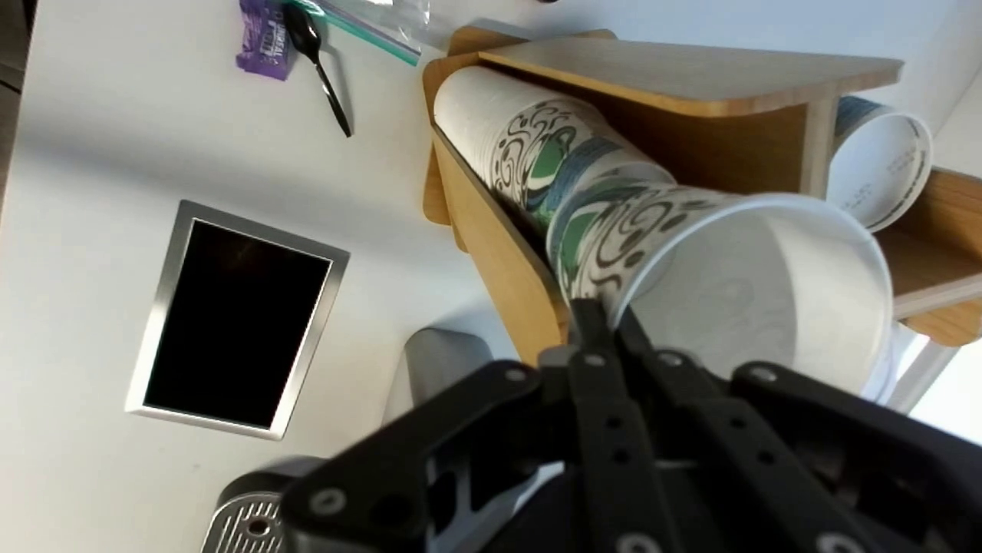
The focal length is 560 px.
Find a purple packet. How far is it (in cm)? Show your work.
Position in the image: (264, 58)
Edge pixels: (243, 38), (289, 40)
Size in the image = sqrt((289 - 243)^2 + (40 - 38)^2) = 46 px
Physical size ≈ 4.3 cm
Distance = focal length * physical size / size in the image = 560 * 4.3 / 46 = 52.3 cm
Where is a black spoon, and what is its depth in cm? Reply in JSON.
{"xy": [304, 37], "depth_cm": 56.1}
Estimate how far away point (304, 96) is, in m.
0.593
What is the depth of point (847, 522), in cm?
7.3
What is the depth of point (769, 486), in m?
0.081
